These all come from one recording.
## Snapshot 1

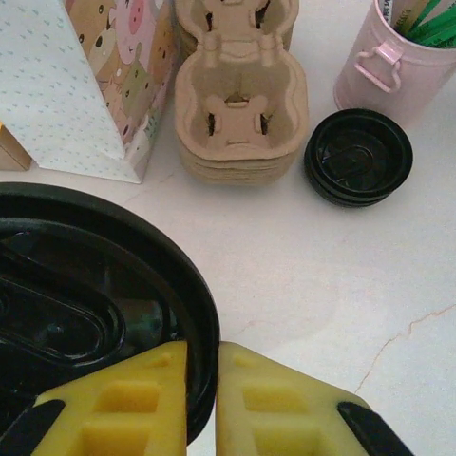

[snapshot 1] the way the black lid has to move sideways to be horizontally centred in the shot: left.
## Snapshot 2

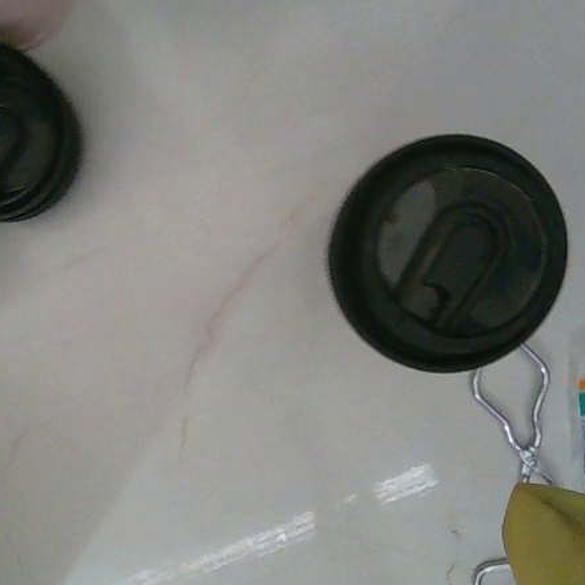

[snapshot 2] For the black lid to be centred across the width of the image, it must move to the left.
